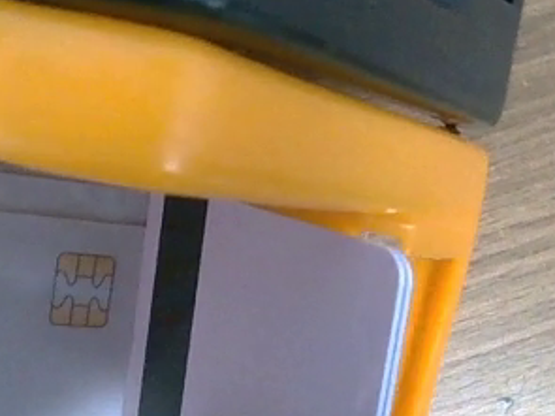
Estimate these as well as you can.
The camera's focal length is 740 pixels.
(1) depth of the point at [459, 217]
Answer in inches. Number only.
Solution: 3.5
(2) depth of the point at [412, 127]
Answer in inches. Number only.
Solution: 2.9
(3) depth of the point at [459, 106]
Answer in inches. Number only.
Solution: 3.2
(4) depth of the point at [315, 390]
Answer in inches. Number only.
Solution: 3.2
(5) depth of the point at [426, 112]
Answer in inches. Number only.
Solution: 3.1
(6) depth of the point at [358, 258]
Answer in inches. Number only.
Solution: 3.0
